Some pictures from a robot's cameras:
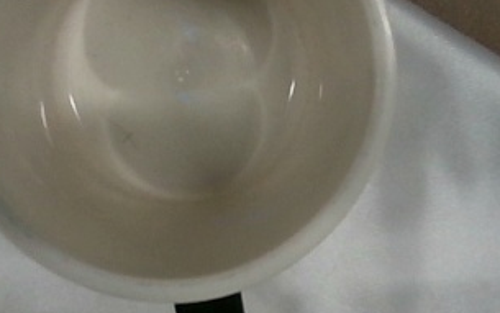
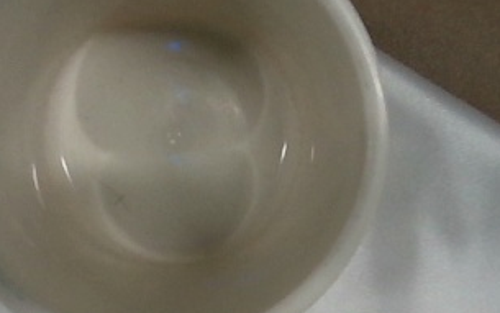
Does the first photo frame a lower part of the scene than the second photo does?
Yes.
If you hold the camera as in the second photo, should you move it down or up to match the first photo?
Down.
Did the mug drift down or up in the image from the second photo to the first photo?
Up.
